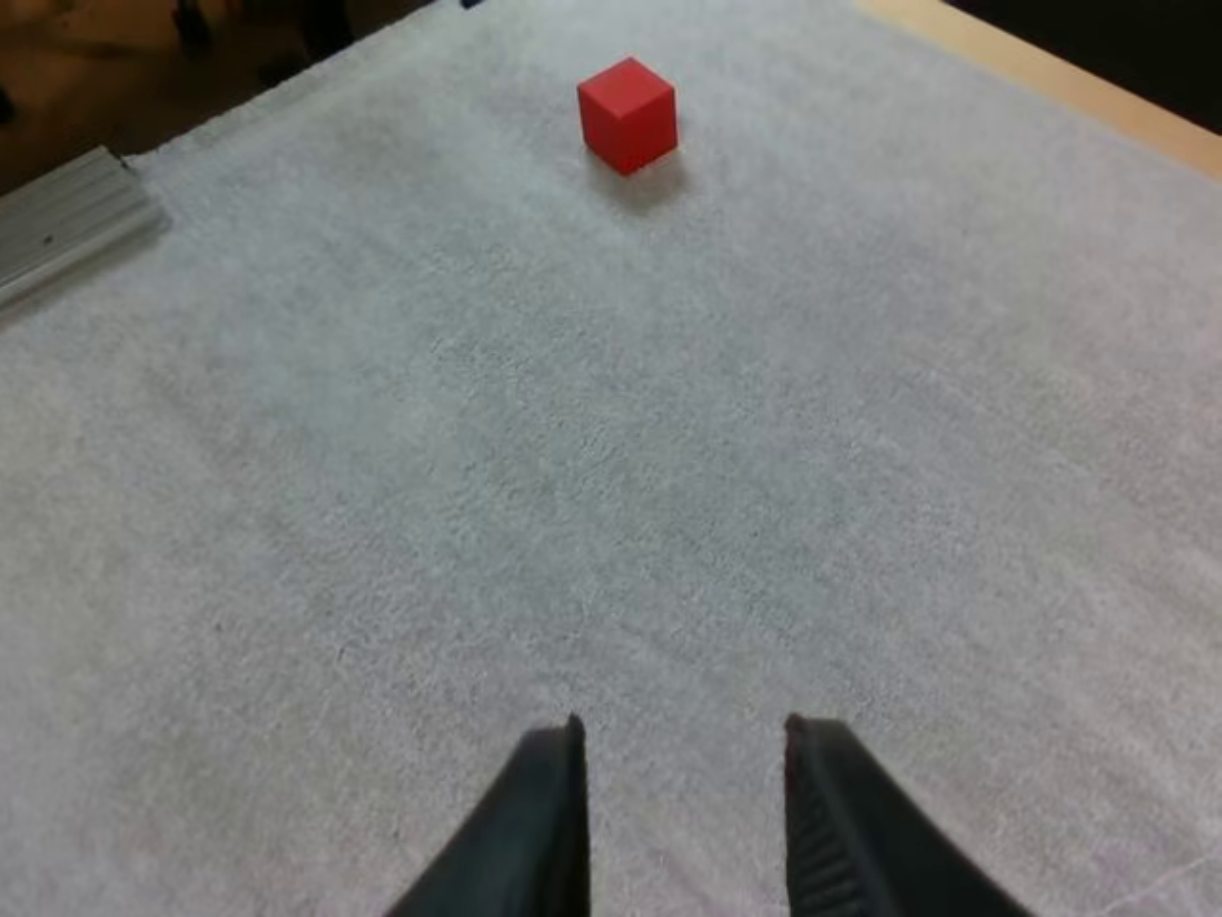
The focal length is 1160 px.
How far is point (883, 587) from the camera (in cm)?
48.1
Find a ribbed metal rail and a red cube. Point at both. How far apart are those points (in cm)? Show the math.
Ribbed metal rail: pixel (65, 218), depth ≈ 65.3 cm
Red cube: pixel (629, 115), depth ≈ 63.2 cm
Gap across the image ≈ 31.8 cm
Depth gap = 65.3 − 63.2 = 2.1 cm
Total distance = √(gap across the image² + depth gap²) = √(31.8² + 2.1²) = 31.9 cm
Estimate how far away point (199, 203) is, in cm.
67.5
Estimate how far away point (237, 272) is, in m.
0.638
